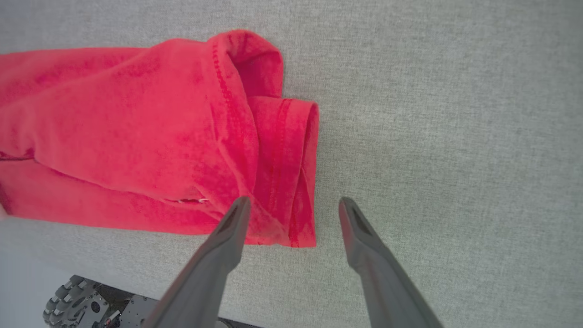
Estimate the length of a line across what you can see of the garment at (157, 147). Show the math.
Actual size: about 12.9 cm
Endpoints: (156, 231), (160, 43)
Apparent size = sqrt((160 - 156)^2 + (231 - 43)^2) = 188 px
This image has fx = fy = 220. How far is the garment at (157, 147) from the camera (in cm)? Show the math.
Distance from the camera = focal length * actual size / apparent size = 220 * 12.9 / 188 = 15.1 cm
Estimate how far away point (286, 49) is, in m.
0.146
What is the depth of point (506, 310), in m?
0.138
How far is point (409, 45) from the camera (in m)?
0.135
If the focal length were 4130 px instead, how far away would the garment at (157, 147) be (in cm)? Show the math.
Distance from the camera = focal length * actual size / apparent size = 4130 * 12.9 / 188 = 283.4 cm
